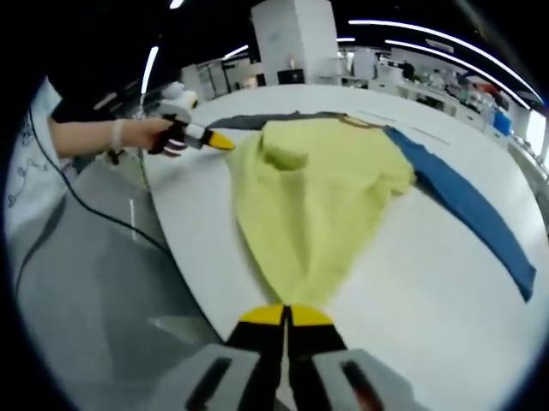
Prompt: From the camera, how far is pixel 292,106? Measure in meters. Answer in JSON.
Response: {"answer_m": 0.550}

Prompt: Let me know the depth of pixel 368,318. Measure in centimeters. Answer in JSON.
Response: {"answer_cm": 11.5}

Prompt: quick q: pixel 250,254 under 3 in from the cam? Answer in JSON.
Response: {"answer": false}

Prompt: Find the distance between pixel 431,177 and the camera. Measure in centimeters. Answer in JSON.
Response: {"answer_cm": 20.5}

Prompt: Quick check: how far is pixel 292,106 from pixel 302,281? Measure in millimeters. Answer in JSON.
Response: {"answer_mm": 610}

